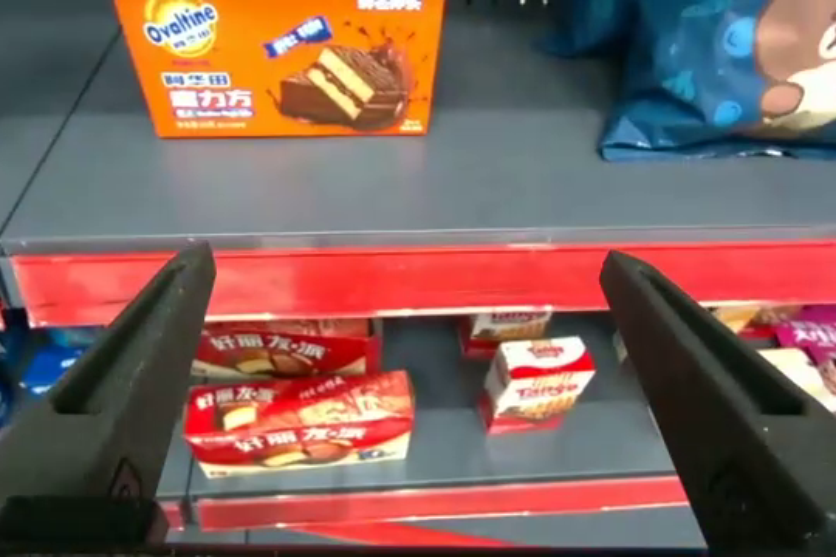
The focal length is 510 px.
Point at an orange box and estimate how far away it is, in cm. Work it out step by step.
Pixel: (276, 70)
Edges: (135, 69), (435, 69)
Size in pixels = 435 − 135 = 300 px
True size ≈ 16.9 cm
Depth = focal length × true size ÷ size in pixels = 510 × 16.9 ÷ 300 = 28.7 cm
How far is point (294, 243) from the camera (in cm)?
26.6
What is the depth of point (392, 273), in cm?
27.0
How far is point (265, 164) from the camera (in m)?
0.30
